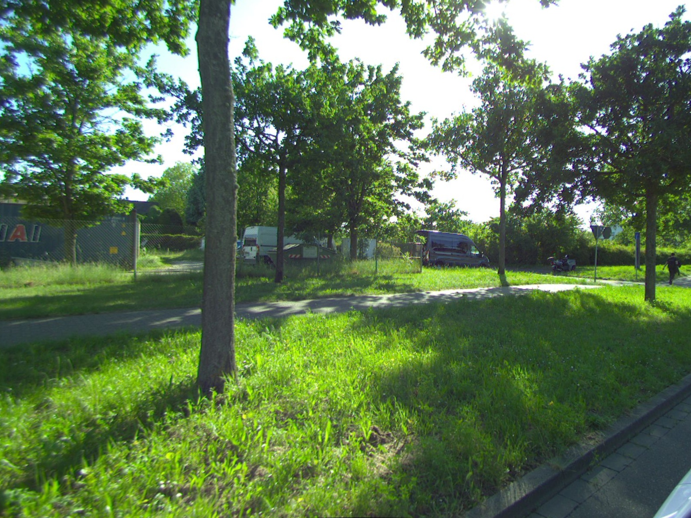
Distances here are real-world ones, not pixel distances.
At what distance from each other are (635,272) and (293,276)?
2587 cm

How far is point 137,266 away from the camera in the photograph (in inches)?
906

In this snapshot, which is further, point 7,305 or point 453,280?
point 453,280

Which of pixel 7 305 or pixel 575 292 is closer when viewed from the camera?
pixel 7 305

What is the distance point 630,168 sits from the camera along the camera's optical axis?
8772 mm

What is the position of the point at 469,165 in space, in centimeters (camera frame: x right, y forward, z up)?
(637, 2161, 459)

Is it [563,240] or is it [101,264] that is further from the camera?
[563,240]

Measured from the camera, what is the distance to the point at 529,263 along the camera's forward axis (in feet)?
132

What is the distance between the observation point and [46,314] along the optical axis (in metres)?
7.42

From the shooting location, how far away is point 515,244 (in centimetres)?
4225

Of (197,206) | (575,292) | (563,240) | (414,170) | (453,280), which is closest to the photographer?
(575,292)

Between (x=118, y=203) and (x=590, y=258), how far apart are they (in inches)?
2732

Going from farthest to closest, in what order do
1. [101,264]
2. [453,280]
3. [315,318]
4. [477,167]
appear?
[477,167], [453,280], [101,264], [315,318]

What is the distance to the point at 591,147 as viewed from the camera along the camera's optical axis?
40.6 feet

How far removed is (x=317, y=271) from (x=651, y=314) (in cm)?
1164

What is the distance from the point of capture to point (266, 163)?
12896 mm

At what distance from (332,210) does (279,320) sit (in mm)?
14896

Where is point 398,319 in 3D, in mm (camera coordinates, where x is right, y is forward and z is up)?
(956, 7587, -1033)

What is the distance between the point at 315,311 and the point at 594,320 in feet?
17.9

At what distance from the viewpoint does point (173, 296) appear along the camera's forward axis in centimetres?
987

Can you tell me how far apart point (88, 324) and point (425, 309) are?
5775mm

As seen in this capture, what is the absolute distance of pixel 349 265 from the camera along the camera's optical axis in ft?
61.4

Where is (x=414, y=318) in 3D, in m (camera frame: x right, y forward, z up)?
(1.26, 7.74, -1.05)
